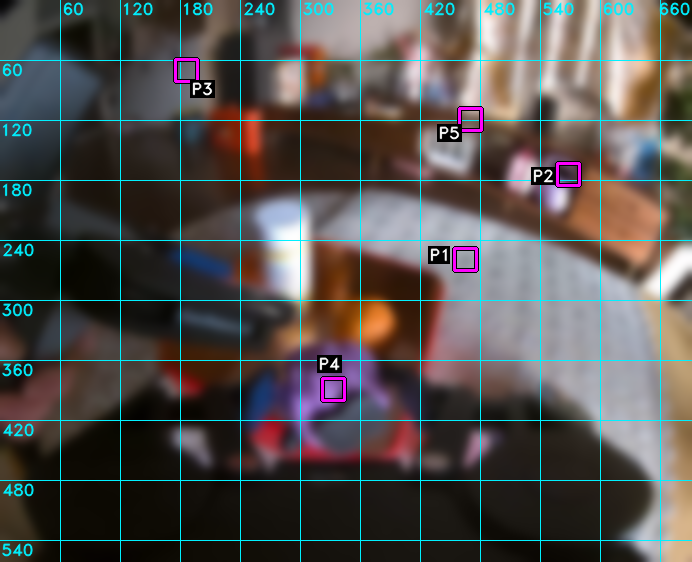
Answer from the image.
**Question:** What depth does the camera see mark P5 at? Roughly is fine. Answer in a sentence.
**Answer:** I'd say 4 feet.

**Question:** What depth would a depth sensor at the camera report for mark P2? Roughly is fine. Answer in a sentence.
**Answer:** The camera is 4 feet from mark P2.

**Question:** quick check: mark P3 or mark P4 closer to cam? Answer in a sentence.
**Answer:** Mark P4 is closer.

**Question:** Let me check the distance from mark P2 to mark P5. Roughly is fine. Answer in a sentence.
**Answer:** They're about 2 feet apart.

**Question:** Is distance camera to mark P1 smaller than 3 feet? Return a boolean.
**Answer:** True

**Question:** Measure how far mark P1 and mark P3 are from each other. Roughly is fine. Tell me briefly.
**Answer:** About 10 feet.

